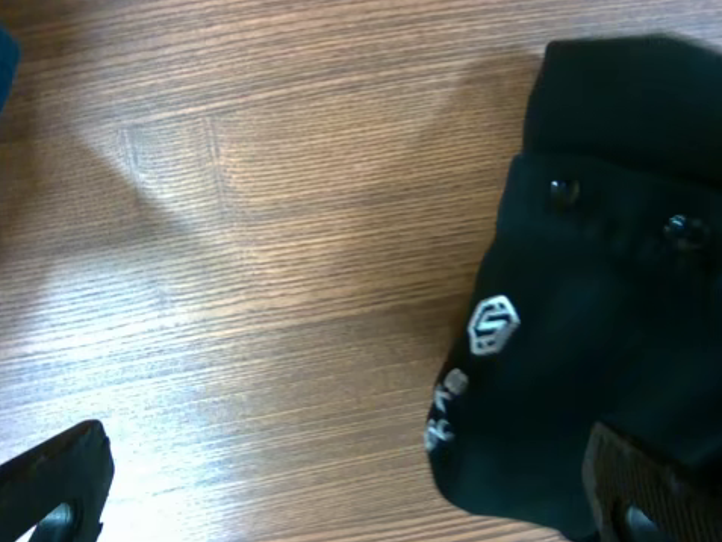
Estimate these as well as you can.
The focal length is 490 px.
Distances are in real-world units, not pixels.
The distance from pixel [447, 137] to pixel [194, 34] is 0.120 meters.
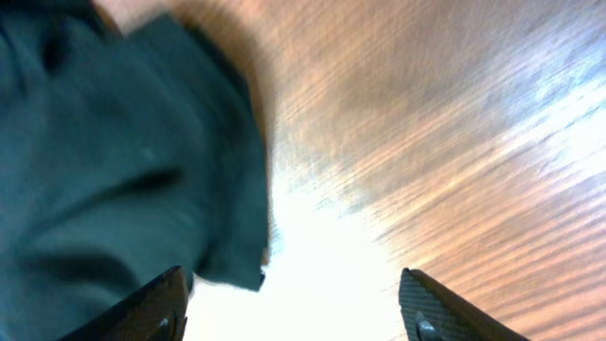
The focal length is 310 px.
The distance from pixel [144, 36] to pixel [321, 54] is 0.083 meters.
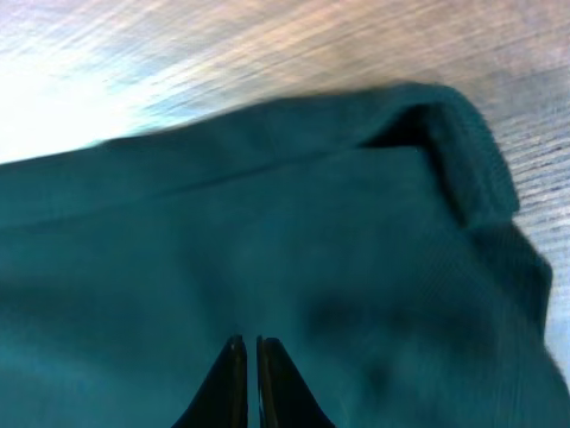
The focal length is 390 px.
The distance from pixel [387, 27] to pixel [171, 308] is 0.108 meters.
